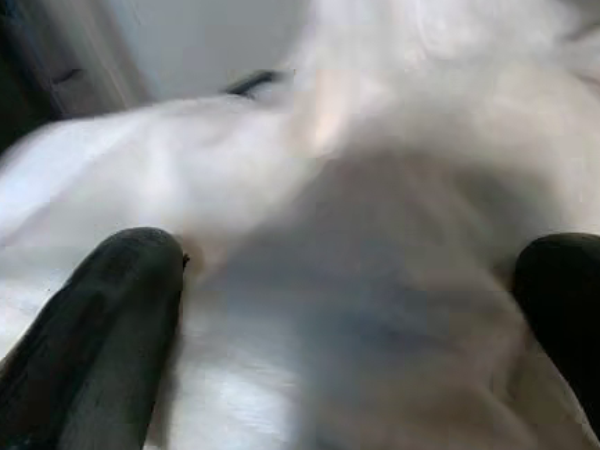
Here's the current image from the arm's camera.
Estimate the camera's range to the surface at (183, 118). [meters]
0.125m

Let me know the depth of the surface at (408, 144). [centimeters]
10.6cm

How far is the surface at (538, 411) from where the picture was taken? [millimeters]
84mm

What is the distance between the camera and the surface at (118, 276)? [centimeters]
7.9cm

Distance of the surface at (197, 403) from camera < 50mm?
no

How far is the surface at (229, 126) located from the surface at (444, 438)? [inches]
2.8in

